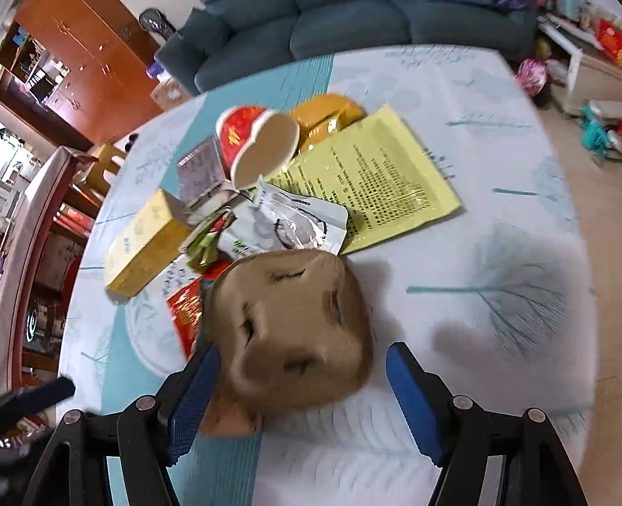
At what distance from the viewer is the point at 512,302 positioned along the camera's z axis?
0.154 m

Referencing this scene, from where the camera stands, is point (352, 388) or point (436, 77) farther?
point (436, 77)

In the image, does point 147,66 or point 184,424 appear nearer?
point 184,424

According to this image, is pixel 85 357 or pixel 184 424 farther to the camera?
pixel 85 357

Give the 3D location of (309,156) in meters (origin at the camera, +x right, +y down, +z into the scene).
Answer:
(-0.001, -0.086, 0.238)

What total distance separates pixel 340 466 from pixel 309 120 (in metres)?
0.295

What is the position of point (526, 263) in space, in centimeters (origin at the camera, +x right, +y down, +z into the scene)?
(15.8, 0.4, 16.0)

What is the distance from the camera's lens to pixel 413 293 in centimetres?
18.1

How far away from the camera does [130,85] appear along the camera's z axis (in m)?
1.862

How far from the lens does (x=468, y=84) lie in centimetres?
24.6

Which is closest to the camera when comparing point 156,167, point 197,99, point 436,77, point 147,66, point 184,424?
point 184,424

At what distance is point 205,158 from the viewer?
11.46 inches

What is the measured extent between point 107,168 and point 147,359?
1767mm

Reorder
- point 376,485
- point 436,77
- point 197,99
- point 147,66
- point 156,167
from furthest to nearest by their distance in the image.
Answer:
point 147,66 → point 197,99 → point 156,167 → point 436,77 → point 376,485

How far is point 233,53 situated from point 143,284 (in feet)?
5.253

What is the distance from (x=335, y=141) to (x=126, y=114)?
307.9 centimetres

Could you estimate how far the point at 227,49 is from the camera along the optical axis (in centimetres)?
134.9

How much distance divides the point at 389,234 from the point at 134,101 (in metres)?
2.993

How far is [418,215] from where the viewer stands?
0.618ft

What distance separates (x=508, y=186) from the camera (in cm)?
18.6

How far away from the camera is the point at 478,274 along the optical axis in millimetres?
170

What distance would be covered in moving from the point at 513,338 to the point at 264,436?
190 millimetres

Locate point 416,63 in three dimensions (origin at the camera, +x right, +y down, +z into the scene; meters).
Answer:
(0.139, -0.254, 0.287)
